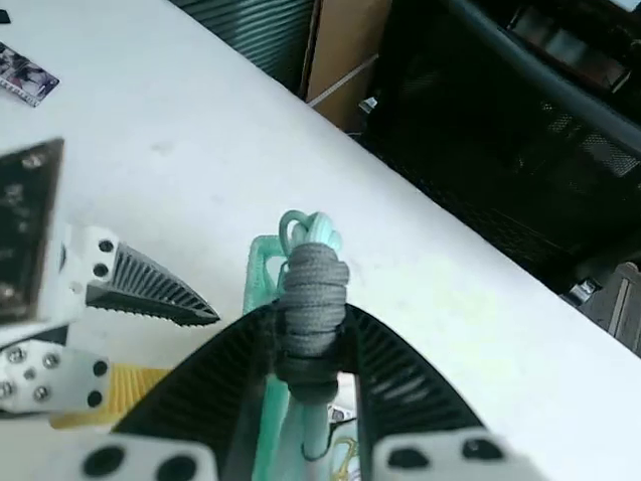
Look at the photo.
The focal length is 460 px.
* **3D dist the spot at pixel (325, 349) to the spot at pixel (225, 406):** 1.3in
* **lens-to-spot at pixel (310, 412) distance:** 4.9in
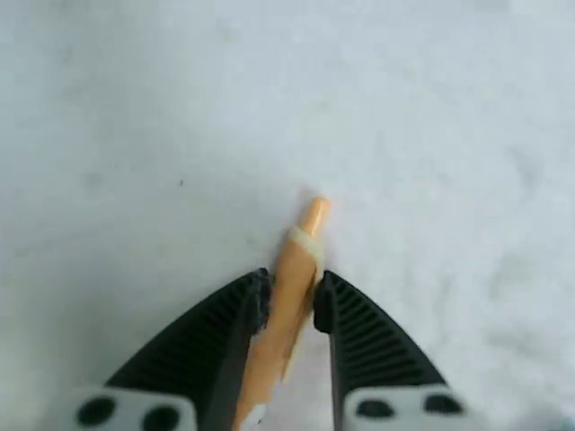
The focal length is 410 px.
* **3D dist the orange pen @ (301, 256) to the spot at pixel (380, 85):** 2.5in
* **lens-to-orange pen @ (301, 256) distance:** 5.7in
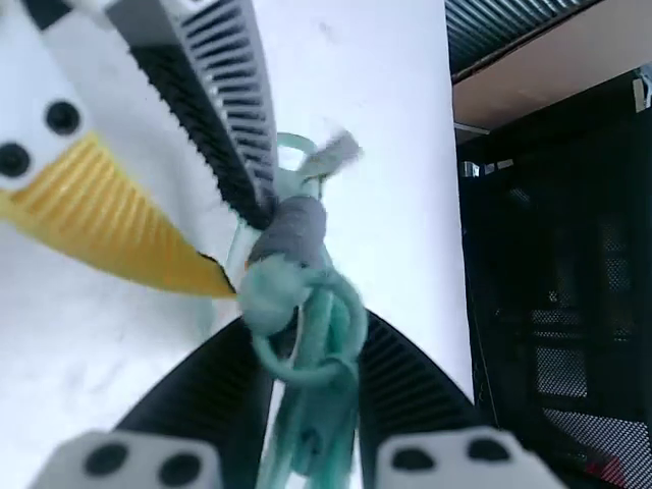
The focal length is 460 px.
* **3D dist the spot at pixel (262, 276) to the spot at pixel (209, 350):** 0.9in
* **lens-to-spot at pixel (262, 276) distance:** 4.1in
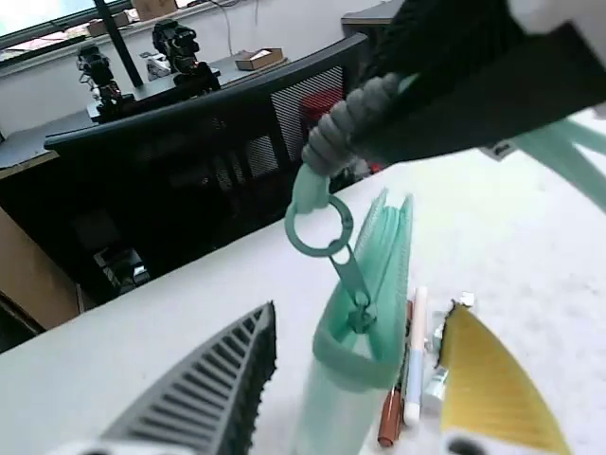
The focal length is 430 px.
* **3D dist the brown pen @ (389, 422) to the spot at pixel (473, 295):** 5.7in
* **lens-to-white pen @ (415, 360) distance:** 12.8in
